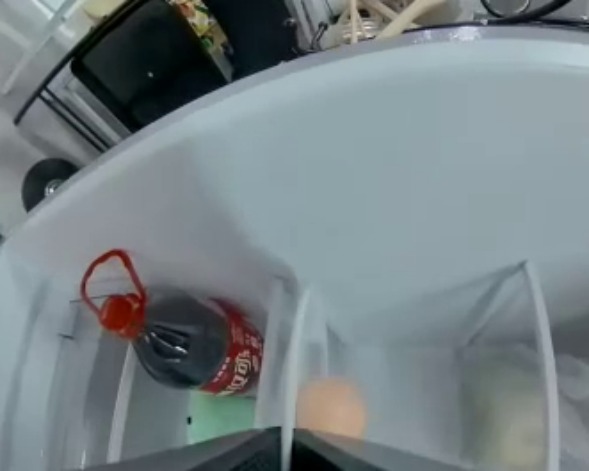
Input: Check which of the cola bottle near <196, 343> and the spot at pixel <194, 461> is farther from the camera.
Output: the cola bottle near <196, 343>
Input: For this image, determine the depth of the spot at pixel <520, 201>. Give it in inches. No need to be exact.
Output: 5 in
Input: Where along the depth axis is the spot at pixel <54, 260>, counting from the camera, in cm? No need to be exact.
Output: 24 cm
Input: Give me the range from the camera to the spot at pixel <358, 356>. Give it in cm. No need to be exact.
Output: 39 cm
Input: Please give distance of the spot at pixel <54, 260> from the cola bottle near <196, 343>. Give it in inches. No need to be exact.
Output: 7 in
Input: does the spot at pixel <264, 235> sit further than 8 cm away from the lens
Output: yes
